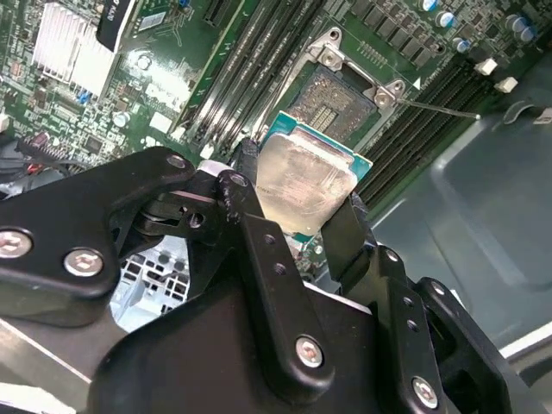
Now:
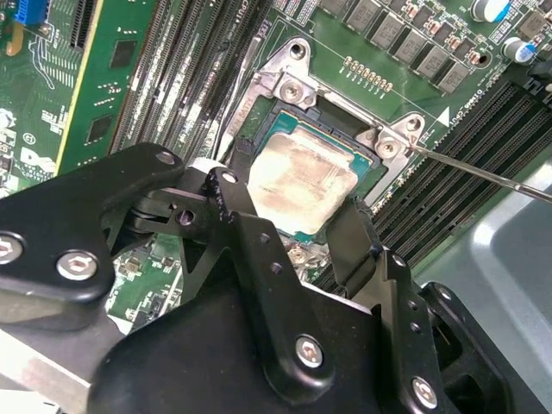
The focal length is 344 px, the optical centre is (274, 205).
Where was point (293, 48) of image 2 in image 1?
[331, 33]
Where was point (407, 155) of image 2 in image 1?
[393, 106]
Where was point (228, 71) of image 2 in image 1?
[292, 44]
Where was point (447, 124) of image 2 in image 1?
[418, 88]
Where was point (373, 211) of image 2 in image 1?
[370, 146]
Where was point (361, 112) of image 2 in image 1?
[367, 76]
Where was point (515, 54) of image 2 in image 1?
[457, 46]
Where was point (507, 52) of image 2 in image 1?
[454, 45]
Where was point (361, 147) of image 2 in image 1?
[365, 99]
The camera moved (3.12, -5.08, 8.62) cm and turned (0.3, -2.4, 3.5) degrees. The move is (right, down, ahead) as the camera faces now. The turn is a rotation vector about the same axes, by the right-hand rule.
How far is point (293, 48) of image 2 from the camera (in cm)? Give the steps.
In image 1: (331, 33)
Lens distortion: small
Corrected for the turn = (331, 33) rotated by (-0.3, 2.4, -3.5) degrees = (335, 30)
Shift in x = 335 - 293 = 42 px
Pixels from centre = 335 - 274 = 61 px
Depth = (focal length * move right - pixels from centre * move ahead) / shift = (344 * 3.12 - 61 * 8.62) / 42 = (1073.28 - 525.82) / 42 = 547.46 / 42 = 13.0 cm
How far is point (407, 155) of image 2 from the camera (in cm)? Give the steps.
In image 1: (393, 106)
Lens distortion: small
Corrected for the turn = (393, 106) rotated by (-0.3, 2.4, -3.5) degrees = (403, 99)
Shift in y = 99 - 155 = -56 px
Pixels from centre = 99 - 205 = -106 px
Depth = (focal length * move down - pixels from centre * move ahead) / shift = (344 * (-5.08) - (-106) * 8.62) / (-56) = (-1747.52 - (-913.72)) / (-56) = -833.8 / (-56) = 14.9 cm
